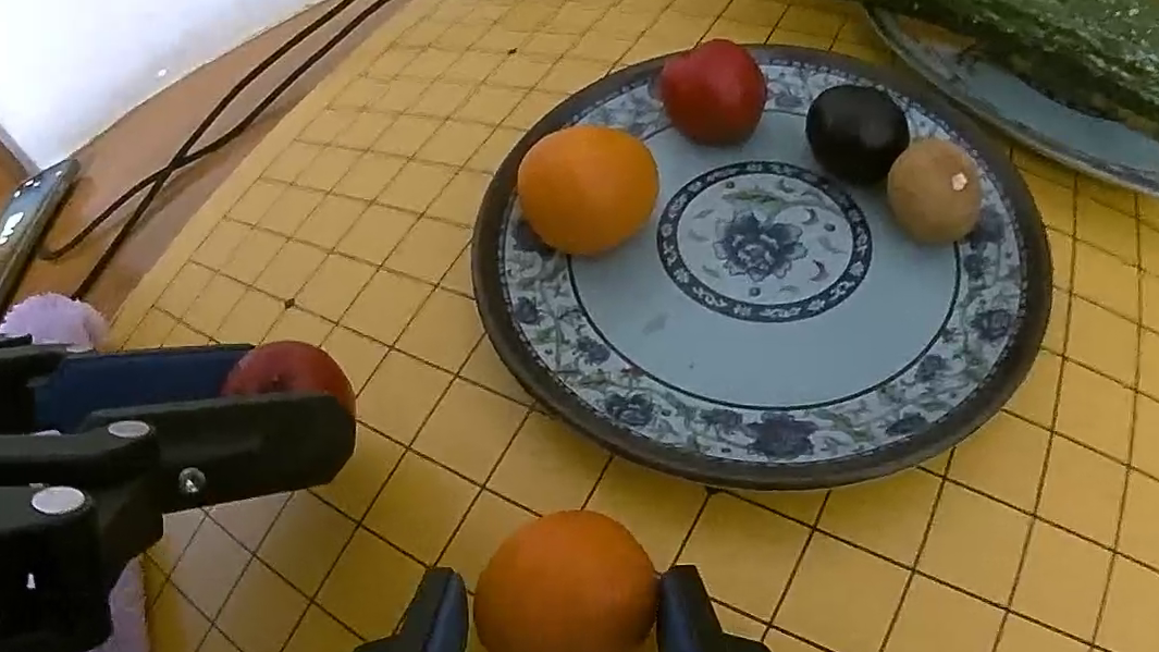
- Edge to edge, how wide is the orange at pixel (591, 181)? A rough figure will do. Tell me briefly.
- That'd be about 3 cm.
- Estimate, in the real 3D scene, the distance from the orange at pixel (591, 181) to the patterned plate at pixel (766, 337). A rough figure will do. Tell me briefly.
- About 5 cm.
